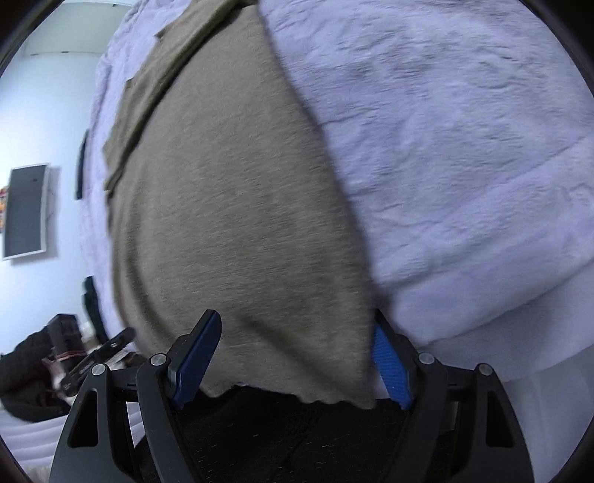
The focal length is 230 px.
Operator: Please estimate how far pixel 164,191 lies from the blanket located at 464,156. Round it. Tell me briefly.
Robot: Approximately 7 in.
Operator: Is pixel 152,188 set back farther from the camera than the sweater located at 238,208?
Robot: Yep.
Operator: Which is closer: pixel 196,192, the blanket located at 464,156? Tell me briefly.
Robot: The nearer one is the blanket located at 464,156.
